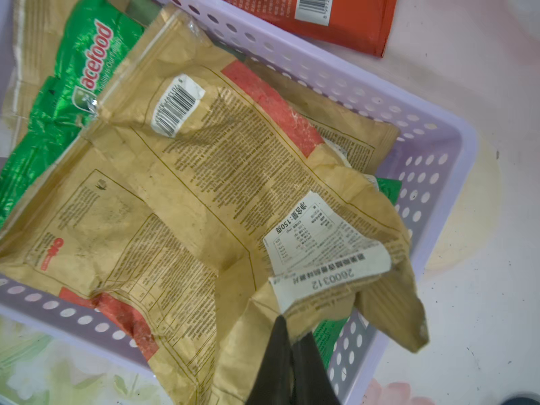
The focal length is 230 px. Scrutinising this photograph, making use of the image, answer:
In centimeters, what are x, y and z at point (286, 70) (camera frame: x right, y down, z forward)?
(1.4, -10.0, 18.2)

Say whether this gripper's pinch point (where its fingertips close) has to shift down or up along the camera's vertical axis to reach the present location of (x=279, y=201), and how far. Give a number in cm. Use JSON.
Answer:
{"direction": "up", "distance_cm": 5.0}

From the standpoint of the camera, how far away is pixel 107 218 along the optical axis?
6.59 inches

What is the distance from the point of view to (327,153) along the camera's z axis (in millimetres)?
150

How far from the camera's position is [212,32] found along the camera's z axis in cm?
18.1

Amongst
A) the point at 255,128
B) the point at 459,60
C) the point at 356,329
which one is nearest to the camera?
the point at 255,128

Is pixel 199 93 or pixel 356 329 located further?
pixel 356 329

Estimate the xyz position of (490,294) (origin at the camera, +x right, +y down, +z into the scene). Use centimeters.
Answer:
(24.4, 9.5, 23.2)

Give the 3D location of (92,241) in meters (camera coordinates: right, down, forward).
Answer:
(-0.121, 0.025, 0.166)

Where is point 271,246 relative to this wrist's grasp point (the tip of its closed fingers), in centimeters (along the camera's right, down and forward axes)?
(-0.8, -2.5, 3.9)

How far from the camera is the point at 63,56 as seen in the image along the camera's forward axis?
6.65 inches

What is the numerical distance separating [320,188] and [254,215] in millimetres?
45

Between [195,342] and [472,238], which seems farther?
[472,238]

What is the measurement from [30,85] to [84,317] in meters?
0.171

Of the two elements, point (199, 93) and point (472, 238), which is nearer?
point (199, 93)

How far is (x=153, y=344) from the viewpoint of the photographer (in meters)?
0.161

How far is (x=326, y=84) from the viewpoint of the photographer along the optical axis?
174mm

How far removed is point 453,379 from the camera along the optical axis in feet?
0.806

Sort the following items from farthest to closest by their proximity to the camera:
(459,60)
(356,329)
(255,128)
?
(459,60)
(356,329)
(255,128)

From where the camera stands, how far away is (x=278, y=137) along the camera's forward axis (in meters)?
0.153

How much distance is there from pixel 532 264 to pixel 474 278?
6.3 centimetres

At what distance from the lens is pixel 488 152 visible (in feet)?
0.712

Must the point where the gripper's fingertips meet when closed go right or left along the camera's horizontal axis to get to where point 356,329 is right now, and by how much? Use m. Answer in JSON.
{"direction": "right", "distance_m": 0.066}

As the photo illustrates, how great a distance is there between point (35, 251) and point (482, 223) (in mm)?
385

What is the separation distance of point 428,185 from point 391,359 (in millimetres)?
199

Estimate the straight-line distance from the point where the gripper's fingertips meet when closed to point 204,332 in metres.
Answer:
0.088
